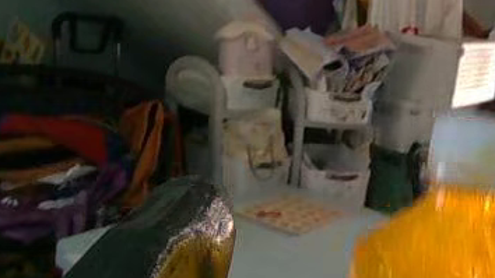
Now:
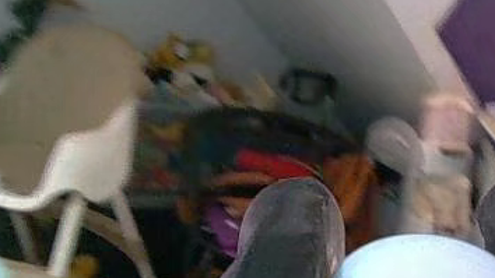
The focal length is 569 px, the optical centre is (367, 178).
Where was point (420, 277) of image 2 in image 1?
moved
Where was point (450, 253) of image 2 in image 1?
moved
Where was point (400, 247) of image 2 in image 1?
moved
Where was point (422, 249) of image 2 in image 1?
moved
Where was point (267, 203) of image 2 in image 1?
on the gripper
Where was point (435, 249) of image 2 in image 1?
moved
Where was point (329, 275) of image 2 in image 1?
on the gripper
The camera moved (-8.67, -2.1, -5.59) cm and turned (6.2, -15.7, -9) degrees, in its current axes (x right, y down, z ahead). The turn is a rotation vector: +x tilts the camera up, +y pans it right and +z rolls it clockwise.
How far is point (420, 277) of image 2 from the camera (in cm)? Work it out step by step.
Same point in image 1: it moved, so can't triangulate
Depth ≈ 7.5 cm
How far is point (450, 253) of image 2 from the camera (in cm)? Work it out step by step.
Same point in image 1: it moved, so can't triangulate
Depth ≈ 8.0 cm
